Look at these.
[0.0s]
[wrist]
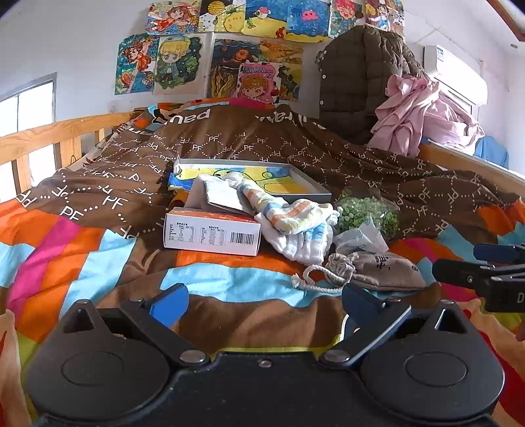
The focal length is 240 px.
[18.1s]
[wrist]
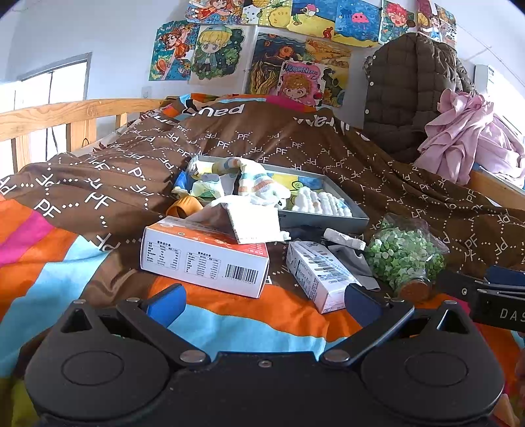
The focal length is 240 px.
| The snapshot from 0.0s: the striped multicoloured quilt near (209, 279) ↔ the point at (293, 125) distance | 77 centimeters |
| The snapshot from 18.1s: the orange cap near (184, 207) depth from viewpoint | 33 centimeters |
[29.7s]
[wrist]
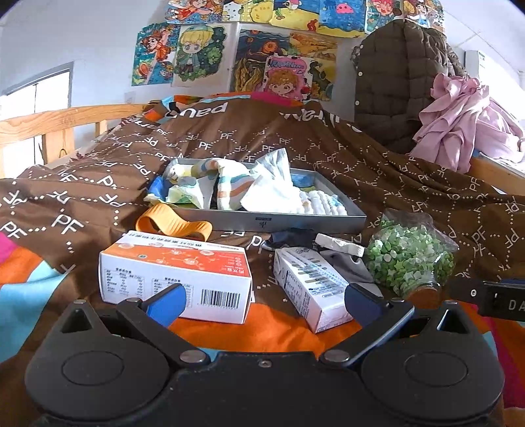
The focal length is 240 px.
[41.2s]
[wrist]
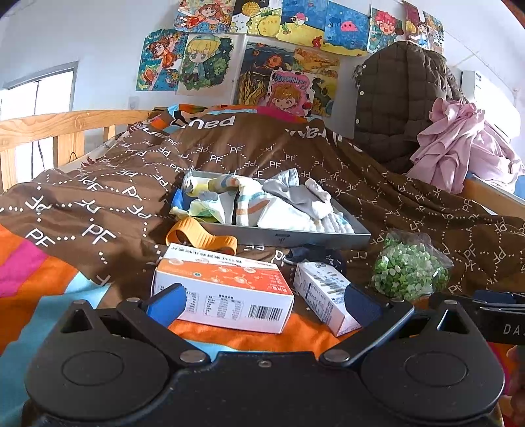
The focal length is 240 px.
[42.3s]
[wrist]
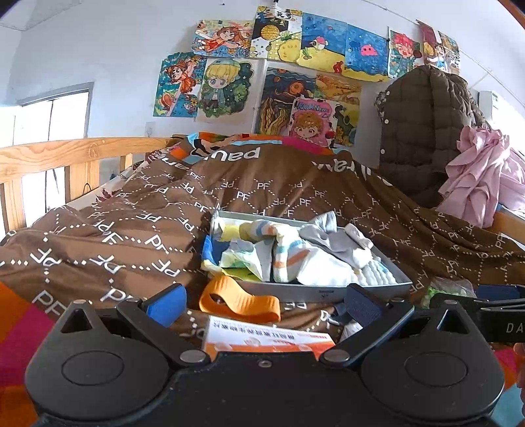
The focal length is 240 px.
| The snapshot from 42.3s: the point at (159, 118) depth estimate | 113 centimeters |
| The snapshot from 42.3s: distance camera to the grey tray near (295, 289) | 33 centimeters |
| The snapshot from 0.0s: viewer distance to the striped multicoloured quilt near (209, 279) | 27 centimeters |
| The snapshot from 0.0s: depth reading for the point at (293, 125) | 87 centimeters |
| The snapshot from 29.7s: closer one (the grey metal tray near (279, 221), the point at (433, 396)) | The point at (433, 396) |
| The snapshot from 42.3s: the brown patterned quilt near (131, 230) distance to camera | 29 centimeters |
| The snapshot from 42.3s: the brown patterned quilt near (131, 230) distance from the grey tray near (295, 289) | 23 centimeters |
